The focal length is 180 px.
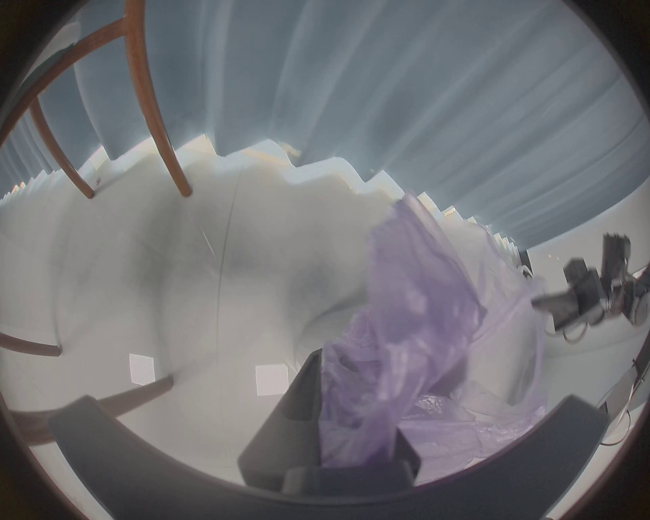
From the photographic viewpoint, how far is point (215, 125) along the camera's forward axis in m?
0.291

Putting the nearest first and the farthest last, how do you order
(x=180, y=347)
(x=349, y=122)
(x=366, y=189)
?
(x=180, y=347)
(x=349, y=122)
(x=366, y=189)

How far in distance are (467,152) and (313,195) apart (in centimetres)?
47.4

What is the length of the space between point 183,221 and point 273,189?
0.779 ft

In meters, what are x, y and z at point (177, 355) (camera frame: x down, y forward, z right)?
(0.185, 0.254, -0.287)

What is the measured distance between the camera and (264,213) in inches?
16.20

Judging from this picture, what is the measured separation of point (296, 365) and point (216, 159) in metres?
0.568

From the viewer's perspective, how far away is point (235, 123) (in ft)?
1.013

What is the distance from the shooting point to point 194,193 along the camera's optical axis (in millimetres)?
359

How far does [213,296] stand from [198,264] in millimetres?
74

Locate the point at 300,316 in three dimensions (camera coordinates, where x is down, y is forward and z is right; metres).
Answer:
(0.120, 0.368, -0.053)

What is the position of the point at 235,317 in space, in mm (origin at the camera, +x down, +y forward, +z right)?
(112, 320, -180)

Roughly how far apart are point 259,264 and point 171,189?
313 millimetres

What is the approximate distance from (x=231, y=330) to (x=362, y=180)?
544 millimetres

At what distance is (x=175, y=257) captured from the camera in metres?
0.306

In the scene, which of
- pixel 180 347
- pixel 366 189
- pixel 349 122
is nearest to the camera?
pixel 180 347

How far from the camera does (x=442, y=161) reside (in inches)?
17.12

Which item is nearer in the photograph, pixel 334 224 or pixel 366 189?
pixel 334 224

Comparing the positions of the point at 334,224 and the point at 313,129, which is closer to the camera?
the point at 313,129

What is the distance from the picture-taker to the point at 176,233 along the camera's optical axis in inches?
12.57

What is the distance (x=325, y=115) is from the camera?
31.6cm

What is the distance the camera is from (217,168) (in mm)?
401
